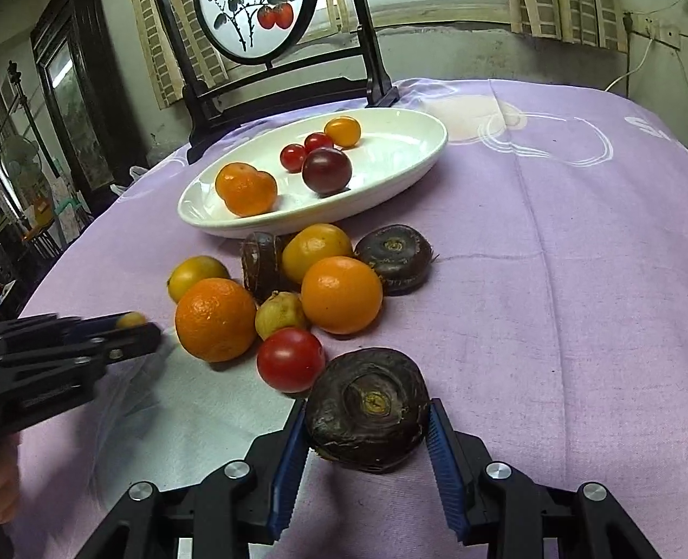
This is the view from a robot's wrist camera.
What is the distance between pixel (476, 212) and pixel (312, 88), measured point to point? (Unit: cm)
~39.6 centimetres
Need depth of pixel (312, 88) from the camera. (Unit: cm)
~47.6 centimetres
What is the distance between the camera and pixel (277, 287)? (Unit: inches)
~7.3 inches
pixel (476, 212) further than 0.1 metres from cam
yes
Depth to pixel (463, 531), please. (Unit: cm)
~5.5 centimetres
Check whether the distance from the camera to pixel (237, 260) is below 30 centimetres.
yes
